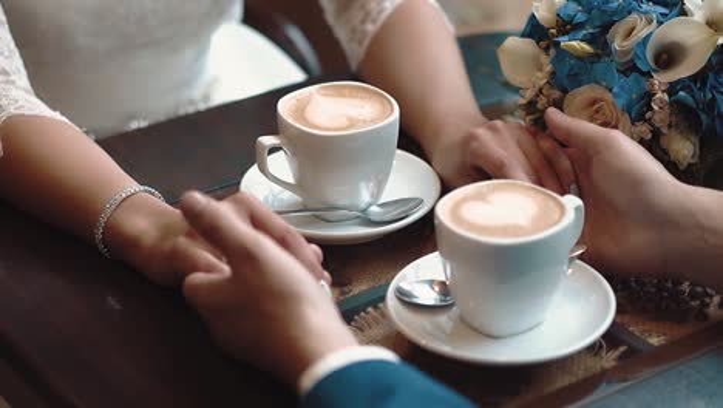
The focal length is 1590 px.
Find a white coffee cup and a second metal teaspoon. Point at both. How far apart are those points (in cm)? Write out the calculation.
White coffee cup: at (505, 251), depth ≈ 96.6 cm
Second metal teaspoon: at (442, 286), depth ≈ 105.7 cm
Difference in the image plane ≈ 4.3 cm
Depth difference = 105.7 - 96.6 = 9.1 cm
Total distance = sqrt(difference in the image plane^2 + depth difference^2) = sqrt(4.3^2 + 9.1^2) = 10.1 cm
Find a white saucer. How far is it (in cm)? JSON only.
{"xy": [524, 348], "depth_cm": 100.1}
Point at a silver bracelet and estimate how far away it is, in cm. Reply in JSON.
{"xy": [113, 207], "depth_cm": 115.0}
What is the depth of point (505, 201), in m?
1.013
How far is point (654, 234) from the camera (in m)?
1.086
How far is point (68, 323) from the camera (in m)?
1.069
